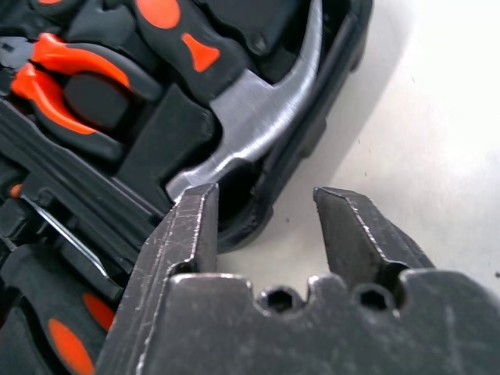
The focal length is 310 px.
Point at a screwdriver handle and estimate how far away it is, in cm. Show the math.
Location: (208, 60)
Edges: (165, 58), (207, 20)
Apparent size = √((207 − 165)² + (58 − 20)²) = 57 px
True size ≈ 2.4 cm
Depth = focal length × true size ÷ apparent size = 310 × 2.4 ÷ 57 = 13.1 cm
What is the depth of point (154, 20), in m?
0.131
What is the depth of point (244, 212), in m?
0.119
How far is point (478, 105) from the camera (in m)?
0.125
